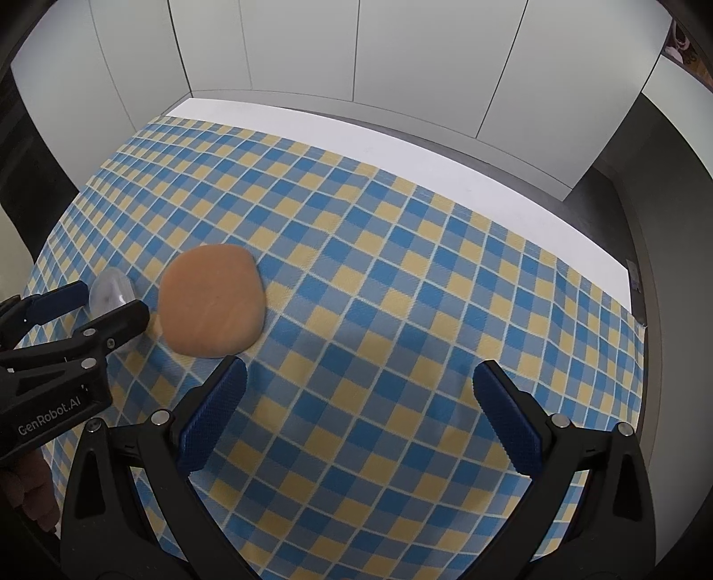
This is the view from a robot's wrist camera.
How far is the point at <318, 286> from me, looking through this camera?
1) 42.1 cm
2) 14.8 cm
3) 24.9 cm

2)

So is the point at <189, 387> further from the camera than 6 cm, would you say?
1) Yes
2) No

1)

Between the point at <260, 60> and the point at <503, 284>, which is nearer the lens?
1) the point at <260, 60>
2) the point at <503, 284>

2)

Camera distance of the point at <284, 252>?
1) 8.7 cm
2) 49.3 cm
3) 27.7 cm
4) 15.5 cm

4)

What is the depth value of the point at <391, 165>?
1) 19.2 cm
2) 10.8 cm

1)

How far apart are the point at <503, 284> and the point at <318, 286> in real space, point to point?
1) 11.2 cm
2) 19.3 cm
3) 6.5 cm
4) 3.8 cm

1)

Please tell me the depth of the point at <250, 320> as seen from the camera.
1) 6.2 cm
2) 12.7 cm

2)

